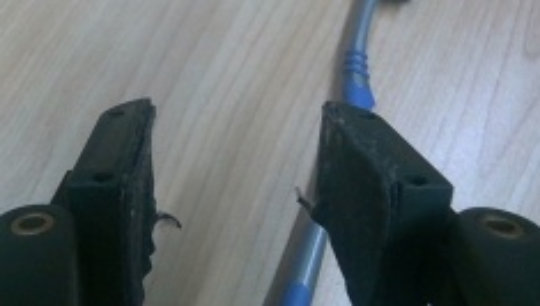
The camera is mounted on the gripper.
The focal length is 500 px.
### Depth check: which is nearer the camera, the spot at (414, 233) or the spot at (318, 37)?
spot at (414, 233)

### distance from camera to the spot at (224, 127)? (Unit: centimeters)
17.2

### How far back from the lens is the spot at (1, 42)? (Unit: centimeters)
17.0

